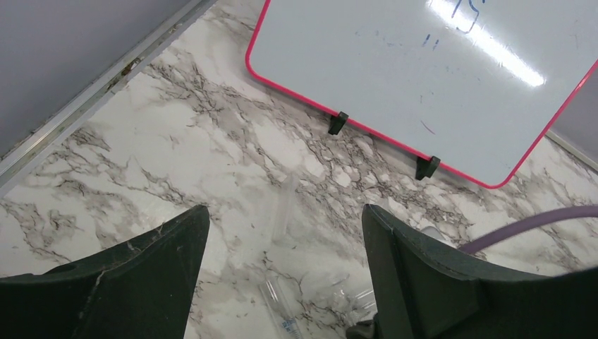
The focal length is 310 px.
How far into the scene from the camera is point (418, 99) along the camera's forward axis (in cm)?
41.1

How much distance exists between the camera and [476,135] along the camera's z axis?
427mm

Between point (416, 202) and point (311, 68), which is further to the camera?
point (416, 202)

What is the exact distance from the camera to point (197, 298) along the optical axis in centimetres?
31.2

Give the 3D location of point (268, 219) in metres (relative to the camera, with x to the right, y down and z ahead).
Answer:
(-0.040, 0.055, 0.364)

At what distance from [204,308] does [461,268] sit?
298 millimetres

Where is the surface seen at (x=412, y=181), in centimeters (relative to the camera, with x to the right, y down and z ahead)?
(16.6, 1.2, 45.7)

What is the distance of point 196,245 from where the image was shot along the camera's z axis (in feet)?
0.426

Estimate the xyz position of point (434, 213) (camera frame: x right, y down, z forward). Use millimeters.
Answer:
(195, 60, 450)

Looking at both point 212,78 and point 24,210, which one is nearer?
point 24,210

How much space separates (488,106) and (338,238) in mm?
272

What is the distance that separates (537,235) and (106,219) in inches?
24.83

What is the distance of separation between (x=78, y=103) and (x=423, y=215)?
46.7cm

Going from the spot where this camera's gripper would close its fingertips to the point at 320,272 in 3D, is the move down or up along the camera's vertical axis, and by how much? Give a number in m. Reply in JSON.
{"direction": "down", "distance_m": 0.099}

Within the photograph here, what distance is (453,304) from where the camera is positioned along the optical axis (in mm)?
65

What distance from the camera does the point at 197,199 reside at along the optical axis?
34.5 centimetres

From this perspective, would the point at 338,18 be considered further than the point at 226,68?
No

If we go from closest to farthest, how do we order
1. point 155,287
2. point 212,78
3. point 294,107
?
point 155,287, point 212,78, point 294,107

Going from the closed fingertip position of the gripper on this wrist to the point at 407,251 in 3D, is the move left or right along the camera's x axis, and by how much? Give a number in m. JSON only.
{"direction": "right", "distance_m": 0.039}

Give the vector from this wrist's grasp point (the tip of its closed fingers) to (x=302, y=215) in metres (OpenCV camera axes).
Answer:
(0.008, 0.034, 0.231)

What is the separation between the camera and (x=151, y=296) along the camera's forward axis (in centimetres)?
8.8

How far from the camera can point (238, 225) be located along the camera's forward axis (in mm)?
350

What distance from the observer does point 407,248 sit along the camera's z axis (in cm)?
9.1

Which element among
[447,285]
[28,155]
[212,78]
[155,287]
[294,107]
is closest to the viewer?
[447,285]

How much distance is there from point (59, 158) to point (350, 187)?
336mm

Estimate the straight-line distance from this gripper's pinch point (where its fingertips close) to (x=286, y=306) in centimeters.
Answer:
21.8

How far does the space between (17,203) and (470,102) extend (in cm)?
52.9
